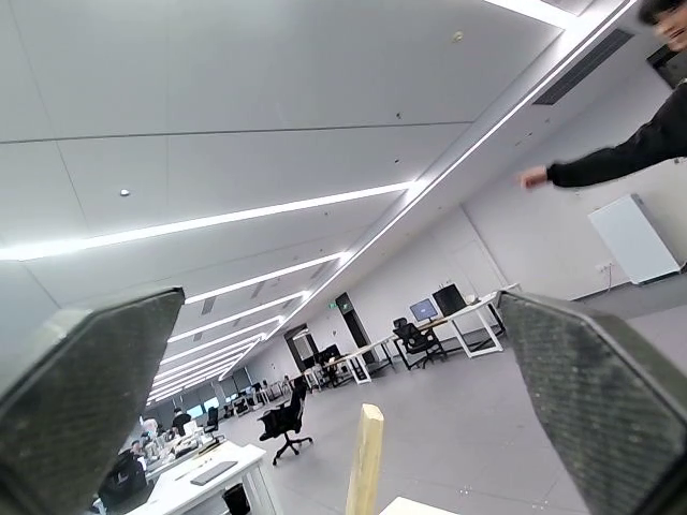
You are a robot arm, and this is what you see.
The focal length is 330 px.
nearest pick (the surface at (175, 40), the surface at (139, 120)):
The surface at (175, 40)
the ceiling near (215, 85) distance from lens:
1.83 m
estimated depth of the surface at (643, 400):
0.05 m
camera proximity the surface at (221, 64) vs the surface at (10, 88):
The surface at (10, 88)
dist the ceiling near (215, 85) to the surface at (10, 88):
0.90 m
